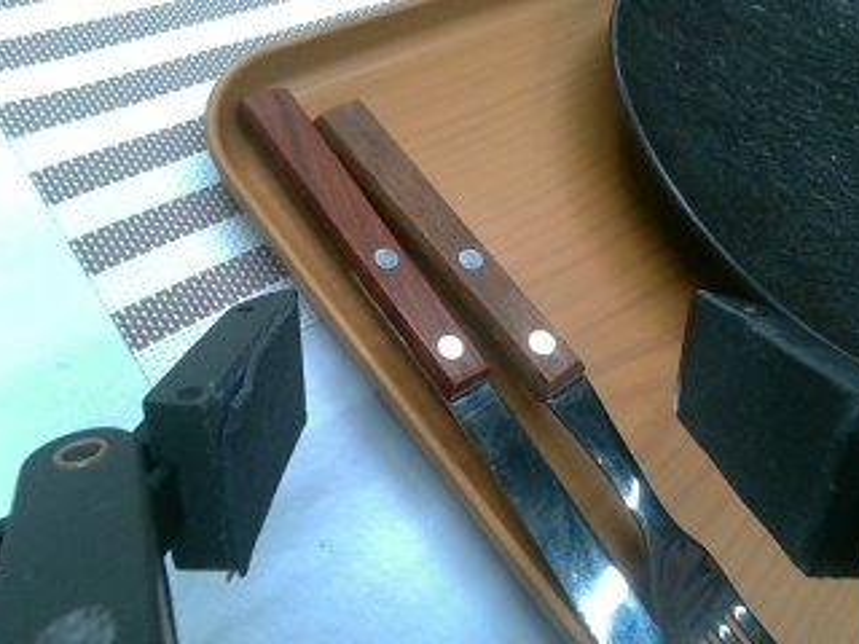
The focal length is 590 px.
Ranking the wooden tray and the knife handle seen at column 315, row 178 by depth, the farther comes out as the wooden tray.
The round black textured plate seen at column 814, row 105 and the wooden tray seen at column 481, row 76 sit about 13 cm from each other.
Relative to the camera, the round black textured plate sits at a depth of 22 cm.
